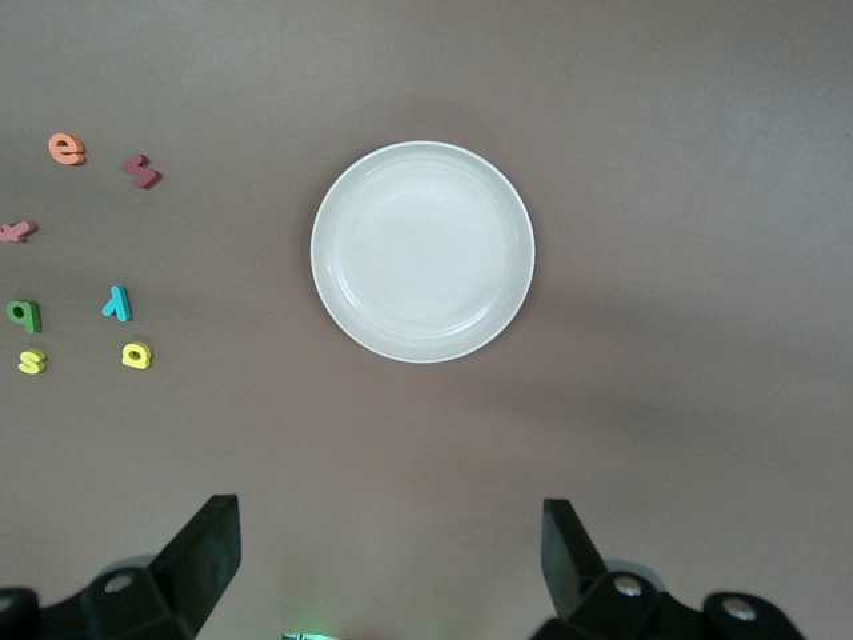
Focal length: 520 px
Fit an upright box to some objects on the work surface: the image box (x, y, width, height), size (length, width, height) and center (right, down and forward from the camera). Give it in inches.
1. white plate: [311, 141, 223, 222]; [7.7, 7.6, 0.8]; [-0.1, -2.3, 18.6] in

